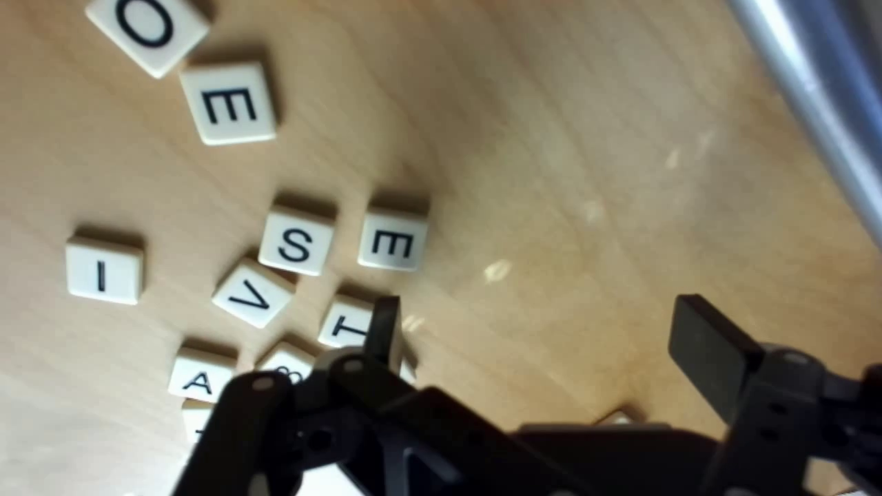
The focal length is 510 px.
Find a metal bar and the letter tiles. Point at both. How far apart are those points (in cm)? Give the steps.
Metal bar: at (813, 103), depth: about 12.5 cm
Letter tiles: at (296, 242), depth: about 14.5 cm
Offset in the image plane: about 13.8 cm
Depth offset = 14.5 - 12.5 = 2.0 cm
Total distance = sqrt(offset in the image plane^2 + depth offset^2) = sqrt(13.8^2 + 2.0^2) = 13.9 cm
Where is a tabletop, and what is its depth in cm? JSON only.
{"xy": [524, 173], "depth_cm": 14.5}
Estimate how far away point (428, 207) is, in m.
0.147
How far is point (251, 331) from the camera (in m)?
0.164
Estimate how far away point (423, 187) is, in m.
0.143
